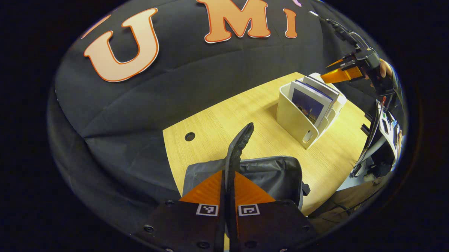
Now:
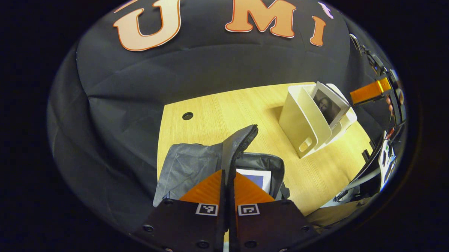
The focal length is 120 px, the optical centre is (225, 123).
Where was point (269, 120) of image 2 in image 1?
[268, 121]
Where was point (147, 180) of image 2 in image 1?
hidden
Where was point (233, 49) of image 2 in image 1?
[215, 60]
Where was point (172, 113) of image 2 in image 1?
[173, 137]
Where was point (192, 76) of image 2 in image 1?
[183, 96]
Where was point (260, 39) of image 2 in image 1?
[239, 44]
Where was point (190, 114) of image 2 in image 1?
[192, 134]
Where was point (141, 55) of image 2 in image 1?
[126, 85]
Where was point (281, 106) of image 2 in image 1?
[275, 105]
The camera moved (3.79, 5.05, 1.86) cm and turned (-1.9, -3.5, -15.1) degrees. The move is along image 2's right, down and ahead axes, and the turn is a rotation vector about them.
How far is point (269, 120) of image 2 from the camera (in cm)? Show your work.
Same point in image 1: (268, 121)
Lens distortion: small
With the camera's turn undone = (268, 121) rotated by (1.9, 3.5, 15.1) degrees = (276, 129)
Parallax in y = 129 - 120 = 9 px, too small to triangulate
Depth by eye ≈ 53.4 cm
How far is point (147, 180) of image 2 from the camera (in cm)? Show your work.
Same point in image 1: hidden, so can't triangulate
Depth by eye ≈ 60.3 cm
